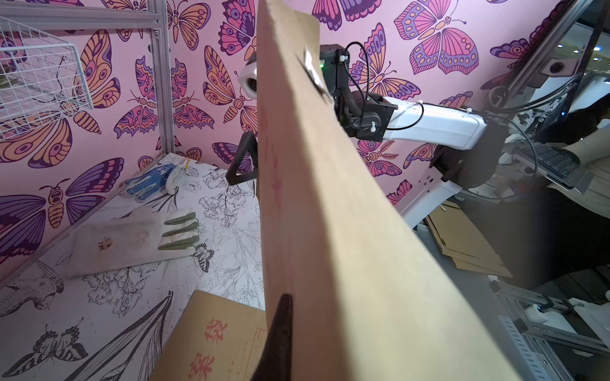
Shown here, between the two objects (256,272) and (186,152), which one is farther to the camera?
(186,152)

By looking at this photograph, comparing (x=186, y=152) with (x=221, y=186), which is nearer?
(x=221, y=186)

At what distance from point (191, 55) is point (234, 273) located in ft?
2.070

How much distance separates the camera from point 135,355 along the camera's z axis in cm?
37.7

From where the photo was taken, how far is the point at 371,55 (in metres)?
0.619

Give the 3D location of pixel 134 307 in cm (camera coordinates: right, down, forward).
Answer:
(-32.2, 22.6, 43.0)

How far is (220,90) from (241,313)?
2.071 feet

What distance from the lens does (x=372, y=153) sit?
0.782 metres

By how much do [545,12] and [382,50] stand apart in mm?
373

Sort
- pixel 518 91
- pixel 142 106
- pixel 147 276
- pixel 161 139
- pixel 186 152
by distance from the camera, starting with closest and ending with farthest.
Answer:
1. pixel 147 276
2. pixel 518 91
3. pixel 142 106
4. pixel 161 139
5. pixel 186 152

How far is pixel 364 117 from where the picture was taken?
333 mm

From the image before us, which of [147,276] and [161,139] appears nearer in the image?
[147,276]

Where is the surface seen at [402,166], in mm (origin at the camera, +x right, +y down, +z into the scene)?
(399, -70, 796)

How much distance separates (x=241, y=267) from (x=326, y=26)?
65.5 cm

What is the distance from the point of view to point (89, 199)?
1.861ft

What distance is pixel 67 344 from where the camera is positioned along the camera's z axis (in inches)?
14.33

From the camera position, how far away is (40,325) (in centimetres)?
37.1

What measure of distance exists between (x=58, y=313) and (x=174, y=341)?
0.213 m

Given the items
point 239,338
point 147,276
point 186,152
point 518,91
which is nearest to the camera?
point 239,338

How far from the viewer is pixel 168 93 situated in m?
0.738

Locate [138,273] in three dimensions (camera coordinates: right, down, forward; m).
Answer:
(-0.349, 0.181, 0.476)

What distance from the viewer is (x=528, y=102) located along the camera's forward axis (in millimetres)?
531

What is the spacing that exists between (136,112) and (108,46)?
0.179 metres
